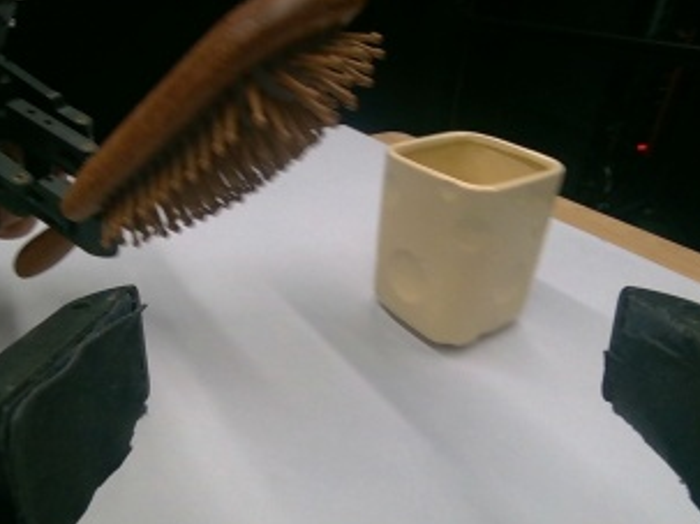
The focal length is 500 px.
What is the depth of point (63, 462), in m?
0.07
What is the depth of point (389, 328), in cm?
32.9
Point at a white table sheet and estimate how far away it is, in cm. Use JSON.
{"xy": [338, 437], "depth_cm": 25.4}
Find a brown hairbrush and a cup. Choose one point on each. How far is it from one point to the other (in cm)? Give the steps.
Brown hairbrush: at (236, 114), depth ~ 16.4 cm
Cup: at (435, 218), depth ~ 27.2 cm
Offset across the image ~ 9.0 cm
Depth offset = 27.2 - 16.4 = 10.8 cm
Total distance = sqrt(offset across the image**2 + depth offset**2) = sqrt(9.0**2 + 10.8**2) = 14.1 cm
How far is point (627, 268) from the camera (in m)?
0.40
